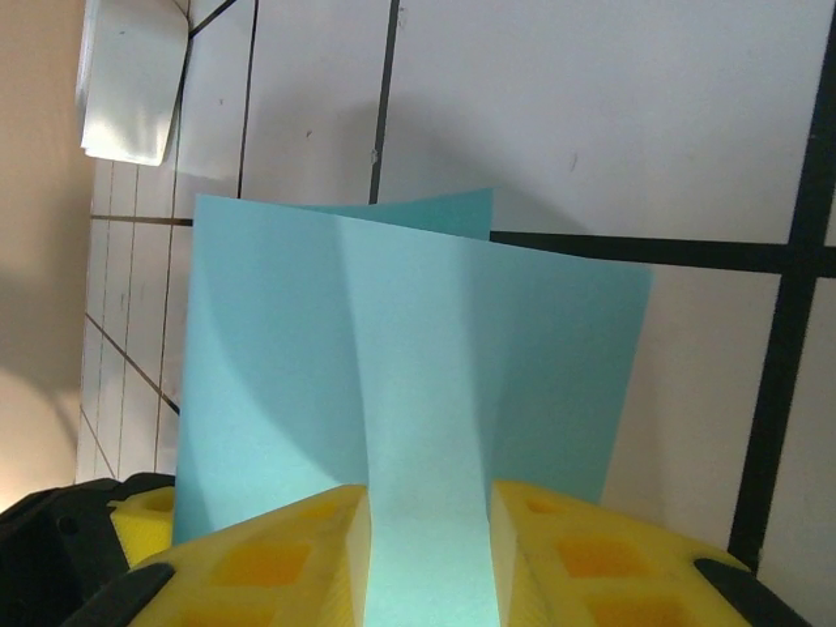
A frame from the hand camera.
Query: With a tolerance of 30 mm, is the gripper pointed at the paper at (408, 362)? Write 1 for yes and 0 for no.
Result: 1
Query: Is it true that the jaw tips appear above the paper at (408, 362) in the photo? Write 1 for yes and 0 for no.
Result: 0
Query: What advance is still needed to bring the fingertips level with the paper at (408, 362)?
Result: 2.0 cm
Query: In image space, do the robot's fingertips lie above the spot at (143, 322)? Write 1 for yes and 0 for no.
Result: 0
